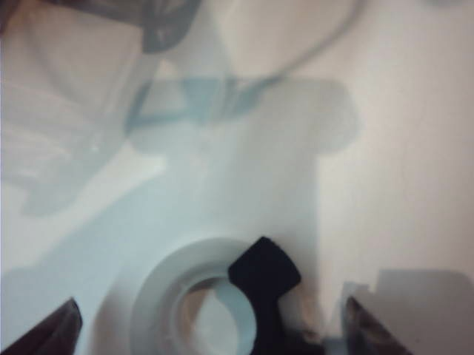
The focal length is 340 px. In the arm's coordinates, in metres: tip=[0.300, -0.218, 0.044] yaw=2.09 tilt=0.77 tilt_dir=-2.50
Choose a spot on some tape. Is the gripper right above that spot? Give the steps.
Tape: pixel (204, 303)
Where the gripper would land: (219, 307)
Gap right in the image: about -0.005 m
Gap up in the image: about 0.001 m
Image right, in the arm's axes = (cos(yaw), sin(yaw)) = (cos(2.09), sin(2.09)) = (-0.496, 0.868)
Image up, in the arm's axes = (-sin(yaw), cos(yaw)) = (-0.868, -0.496)
Move = gap right * image right + gap up * image up = -0.005 * (-0.496, 0.868) + 0.001 * (-0.868, -0.496) = (0.002, -0.005) m
Target = tip + move = (0.300, -0.218) + (0.002, -0.005) = (0.302, -0.223) m
Length of the move = sqrt(0.002^2 + (-0.005)^2) = 0.005 m
Lined up (within 0.02 m)? 0.005 < 0.02, so yes
